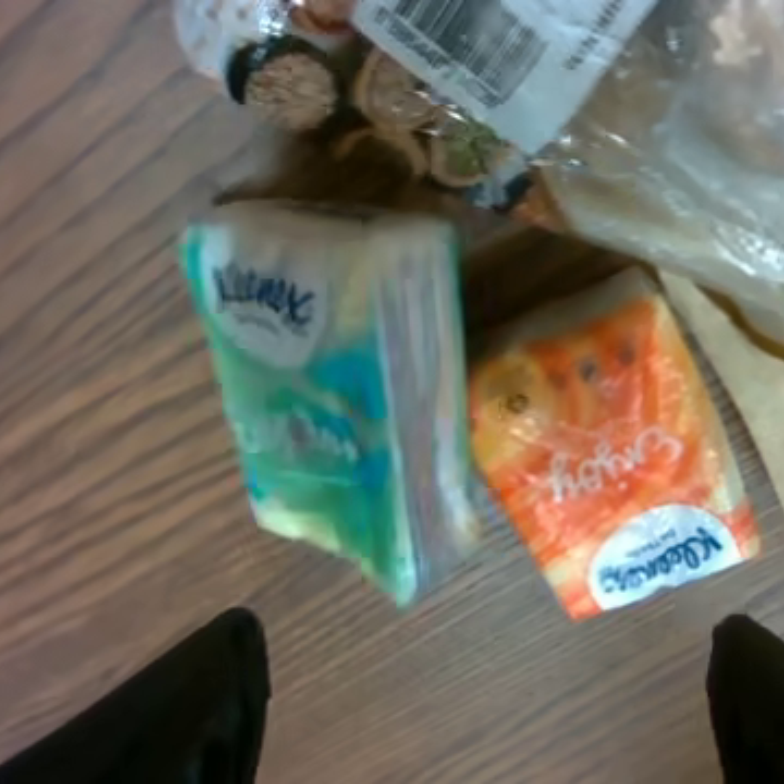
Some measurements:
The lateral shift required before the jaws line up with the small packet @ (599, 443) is 2.3 cm right.
